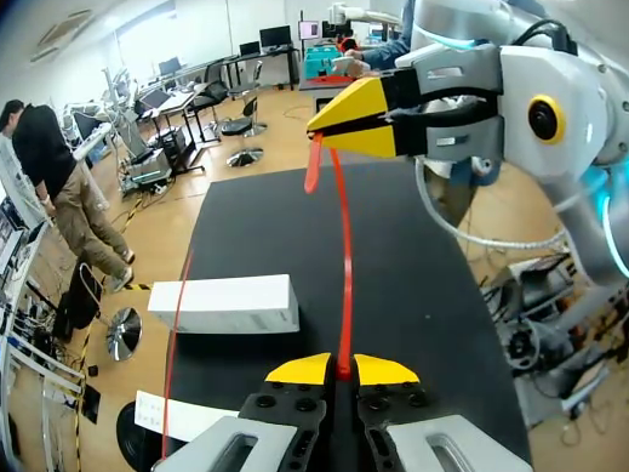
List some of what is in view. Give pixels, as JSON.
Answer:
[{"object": "thin red strap", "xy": [346, 261]}]

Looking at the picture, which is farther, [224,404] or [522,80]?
[224,404]

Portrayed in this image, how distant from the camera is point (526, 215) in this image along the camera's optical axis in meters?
1.658

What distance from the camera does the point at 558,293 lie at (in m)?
0.810

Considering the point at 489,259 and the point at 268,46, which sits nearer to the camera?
the point at 489,259

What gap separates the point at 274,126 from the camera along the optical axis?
296.6 centimetres

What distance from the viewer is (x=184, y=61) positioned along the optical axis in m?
3.864

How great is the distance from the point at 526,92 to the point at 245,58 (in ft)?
14.298

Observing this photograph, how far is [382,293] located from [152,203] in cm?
245.1

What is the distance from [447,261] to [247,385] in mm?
500

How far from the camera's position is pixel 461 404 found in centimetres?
32.5

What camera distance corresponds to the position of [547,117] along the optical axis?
0.079 m

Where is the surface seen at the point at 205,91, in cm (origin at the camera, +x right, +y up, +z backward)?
(-127.0, 160.8, -237.3)

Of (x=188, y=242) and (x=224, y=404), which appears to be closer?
(x=224, y=404)

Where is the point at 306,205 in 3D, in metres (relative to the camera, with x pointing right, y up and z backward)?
(-0.024, 0.082, -0.695)

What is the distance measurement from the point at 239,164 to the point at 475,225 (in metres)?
2.208

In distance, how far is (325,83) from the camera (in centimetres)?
152.6

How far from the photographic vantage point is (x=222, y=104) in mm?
3862
